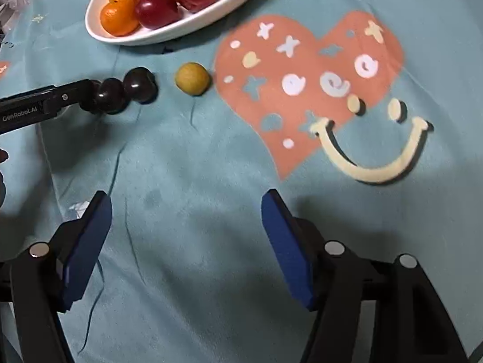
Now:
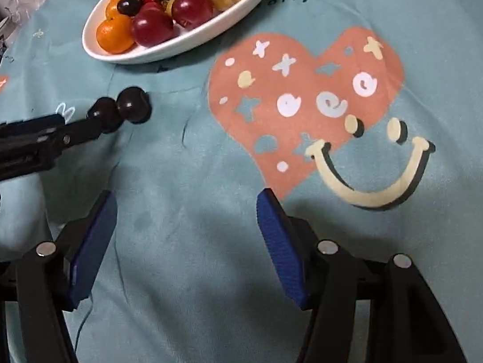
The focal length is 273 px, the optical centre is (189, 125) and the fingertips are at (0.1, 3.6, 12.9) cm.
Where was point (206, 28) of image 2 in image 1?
[211, 11]
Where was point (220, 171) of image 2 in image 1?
[228, 149]
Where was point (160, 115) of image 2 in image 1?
[167, 95]
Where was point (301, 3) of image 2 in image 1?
out of view
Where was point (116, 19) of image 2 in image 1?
[120, 1]
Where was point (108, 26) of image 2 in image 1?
[112, 9]
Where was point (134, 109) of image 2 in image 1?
[141, 90]
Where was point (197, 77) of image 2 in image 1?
[202, 58]
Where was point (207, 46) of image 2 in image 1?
[212, 28]
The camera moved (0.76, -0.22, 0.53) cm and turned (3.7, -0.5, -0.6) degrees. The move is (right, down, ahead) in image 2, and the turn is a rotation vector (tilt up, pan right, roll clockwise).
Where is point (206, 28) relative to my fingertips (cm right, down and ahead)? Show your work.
Match in image 1: (211, 11)
Lens distortion: small
Without the rotation = (211, 11) rotated by (-3.7, 0.5, 0.6) degrees = (214, 31)
Disparity in x = 214 - 206 = 8 px, too small to triangulate
Depth ≈ 20.8 cm
Right of the camera ≈ 1.4 cm
Down from the camera ≈ -7.7 cm
From the fingertips = (right, down, depth) - fingertips = (1.4, -7.7, 20.8) - (0.1, 3.6, 12.9) = (1.3, -11.3, 7.9) cm
If I closed now, would that point be between the fingertips? no
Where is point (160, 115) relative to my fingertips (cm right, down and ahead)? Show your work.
Match in image 1: (167, 95)
Lens distortion: small
Without the rotation = (167, 95) rotated by (-3.7, 0.5, 0.6) degrees = (170, 113)
Disparity in x = 170 - 160 = 10 px
Pixels from centre = 170 - 189 = -19 px
Depth = (focal length * move right - pixels from centre * move ahead) / disparity = (273 * 0.76 - (-19) * 0.53) / 10 = (207.48 - (-10.07)) / 10 = 217.55 / 10 = 21.8 cm
Right of the camera = (x - centre x) * depth / focal length = (160 - 189) * 21.8 / 273 = -2.3 cm
Down from the camera = (y - centre y) * depth / focal length = (115 - 125) * 21.8 / 273 = -0.8 cm
From the fingertips = (right, down, depth) - fingertips = (-2.3, -0.8, 21.8) - (0.1, 3.6, 12.9) = (-2.4, -4.4, 8.9) cm
If I closed now, would that point be between the fingertips? no
